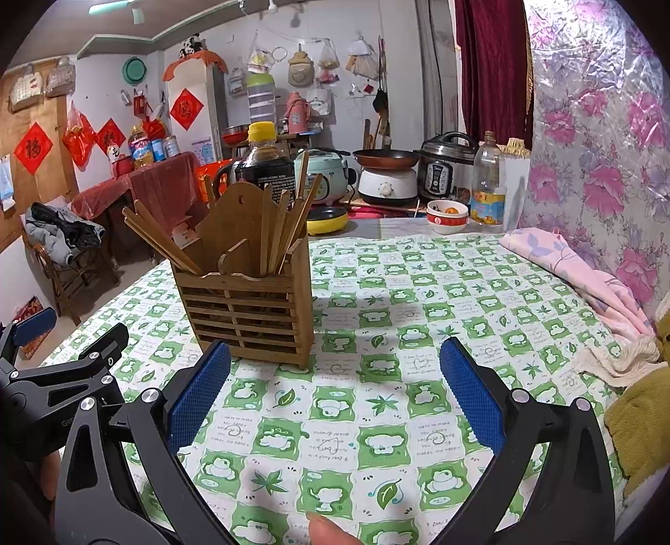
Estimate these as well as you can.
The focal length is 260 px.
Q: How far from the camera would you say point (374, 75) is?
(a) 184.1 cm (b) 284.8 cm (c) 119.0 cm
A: (a)
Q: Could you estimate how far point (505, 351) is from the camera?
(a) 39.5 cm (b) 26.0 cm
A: (b)
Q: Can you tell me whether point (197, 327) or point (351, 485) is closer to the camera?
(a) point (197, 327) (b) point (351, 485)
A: (b)
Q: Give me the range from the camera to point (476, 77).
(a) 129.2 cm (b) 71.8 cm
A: (b)
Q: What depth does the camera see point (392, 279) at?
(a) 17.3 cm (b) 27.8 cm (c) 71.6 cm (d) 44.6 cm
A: (d)
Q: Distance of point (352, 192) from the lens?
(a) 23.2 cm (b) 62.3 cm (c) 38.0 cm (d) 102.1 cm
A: (d)
